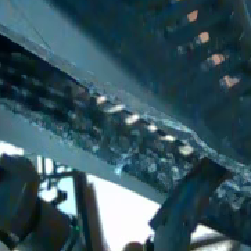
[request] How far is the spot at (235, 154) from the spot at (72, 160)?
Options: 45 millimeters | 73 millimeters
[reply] 45 millimeters
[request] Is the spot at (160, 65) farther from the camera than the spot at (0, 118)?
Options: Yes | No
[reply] No
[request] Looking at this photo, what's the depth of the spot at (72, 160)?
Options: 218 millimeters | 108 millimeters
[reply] 108 millimeters
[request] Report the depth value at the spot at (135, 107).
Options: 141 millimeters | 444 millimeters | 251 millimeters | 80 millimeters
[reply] 80 millimeters
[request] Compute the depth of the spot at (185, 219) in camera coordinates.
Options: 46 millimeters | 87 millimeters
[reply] 87 millimeters
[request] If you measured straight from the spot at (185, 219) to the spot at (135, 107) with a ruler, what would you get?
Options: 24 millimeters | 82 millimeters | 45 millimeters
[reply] 24 millimeters
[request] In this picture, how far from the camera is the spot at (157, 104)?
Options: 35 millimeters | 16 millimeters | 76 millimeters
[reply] 76 millimeters
